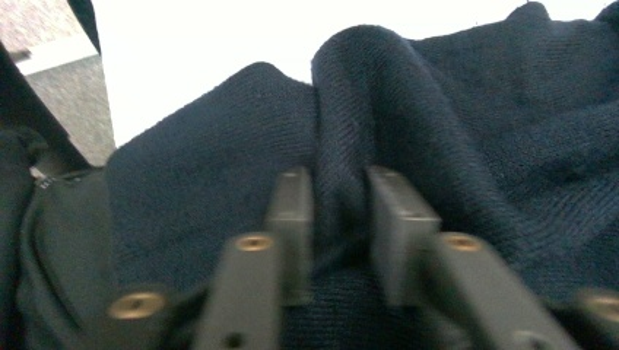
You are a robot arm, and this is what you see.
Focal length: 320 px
Q: Which sits closer to the camera, pixel <81, 69> or pixel <345, 57>, in this frame? Reply in plain English.
A: Pretty sure it's pixel <345, 57>.
Q: Which sits closer to the camera, pixel <196, 212> or pixel <75, 31>, in this frame? Reply in plain English.
A: Pretty sure it's pixel <196, 212>.
Q: Which sits closer to the camera, pixel <133, 159> or pixel <63, 279>, in this frame? Reply in plain English.
A: Pretty sure it's pixel <133, 159>.
